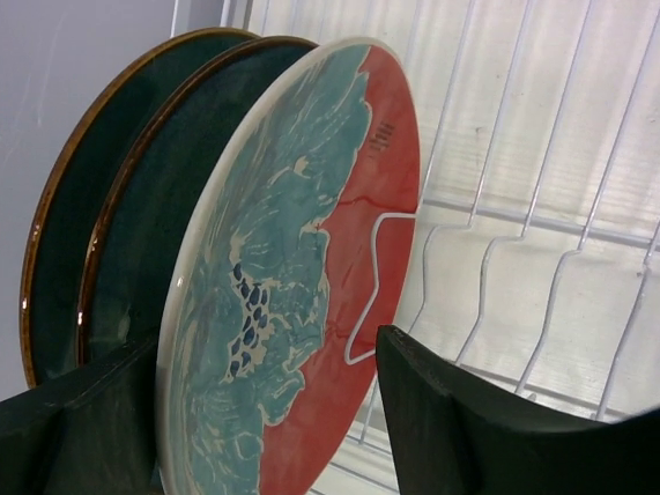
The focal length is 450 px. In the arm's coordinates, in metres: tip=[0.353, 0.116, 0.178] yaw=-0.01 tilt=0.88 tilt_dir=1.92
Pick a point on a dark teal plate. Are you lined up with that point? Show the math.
Dark teal plate: pixel (165, 172)
Going straight down, the gripper lands at: (350, 303)
Gap right in the picture ≈ -0.023 m
Gap up in the picture ≈ 0.050 m
Picture right, in the arm's axes = (cos(yaw), sin(yaw)) = (cos(-0.01), sin(-0.01)) = (1.000, -0.010)
Picture up, in the arm's axes = (-sin(yaw), cos(yaw)) = (0.010, 1.000)
Move = gap right · picture right + gap up · picture up = -0.023 · (1.000, -0.010) + 0.050 · (0.010, 1.000) = (-0.022, 0.050) m
Goal = tip + move = (0.353, 0.116) + (-0.022, 0.050) = (0.331, 0.166) m
Length of the move = √((-0.022)² + 0.050²) = 0.055 m
Lined up (within 0.02 m)? 0.055 ≥ 0.02, so no
